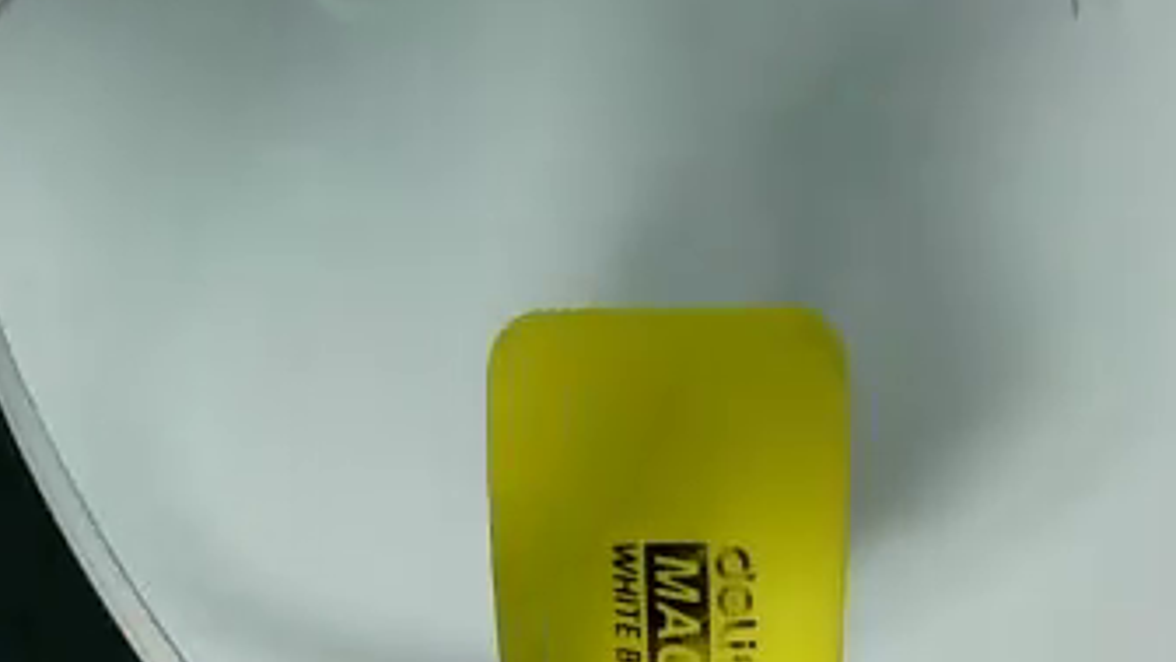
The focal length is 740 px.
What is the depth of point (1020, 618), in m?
0.172
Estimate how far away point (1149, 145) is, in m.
0.167
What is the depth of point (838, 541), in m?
0.091
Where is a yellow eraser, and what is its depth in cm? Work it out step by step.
Pixel: (666, 439)
Endpoints: (502, 646), (838, 646)
Apparent span = 838 - 502 = 336 px
Physical span ≈ 4.3 cm
Depth = focal length × physical span / apparent span = 740 × 4.3 / 336 = 9.5 cm
